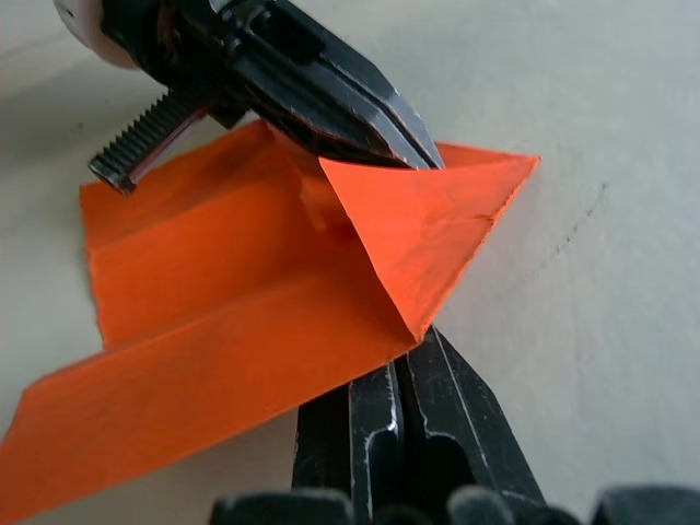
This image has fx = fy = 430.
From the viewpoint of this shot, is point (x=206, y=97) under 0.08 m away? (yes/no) No
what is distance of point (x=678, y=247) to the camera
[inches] It's about 4.5 in away.
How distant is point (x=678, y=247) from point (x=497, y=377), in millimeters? Best guess: 62 mm.
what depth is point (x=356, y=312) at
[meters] The depth is 0.079 m.
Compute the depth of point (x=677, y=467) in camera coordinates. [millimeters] The depth is 88 mm.
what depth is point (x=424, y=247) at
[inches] It's about 4.0 in away.
